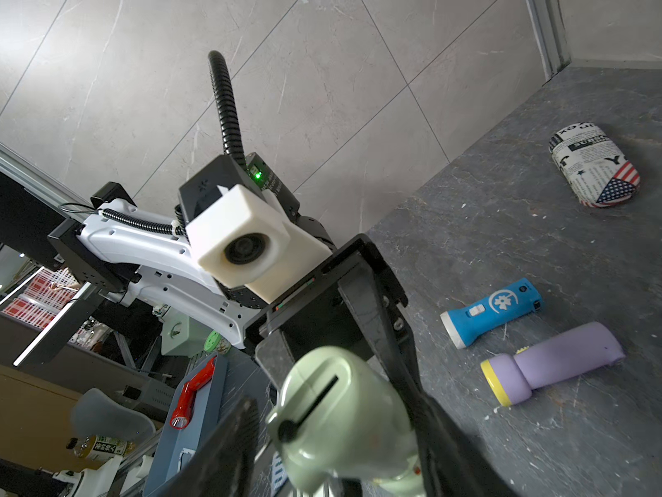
In camera coordinates, the spot at pixel [516, 28] has a depth of 22.7 inches.
From the camera's viewpoint, the closer of the spot at pixel [323, 211] and the spot at pixel [434, 259] is the spot at pixel [434, 259].
A straight line from the spot at pixel [466, 285] to the spot at pixel [201, 452] would be 17.0 inches long.
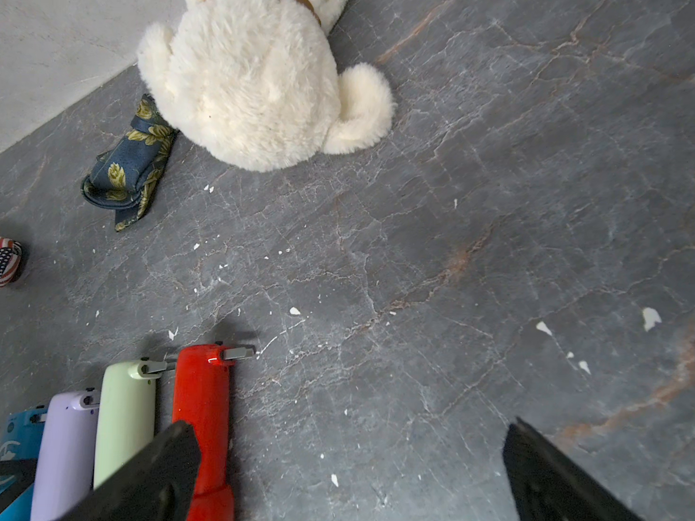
In camera coordinates, the spot at pixel [195, 368] has a depth of 8.9 inches.
From the camera's viewpoint, the closer of the spot at pixel [185, 495] and the spot at pixel [64, 433] is the spot at pixel [185, 495].
A straight line from the spot at pixel [195, 368] to the spot at pixel [242, 468] would be 2.9 inches long.
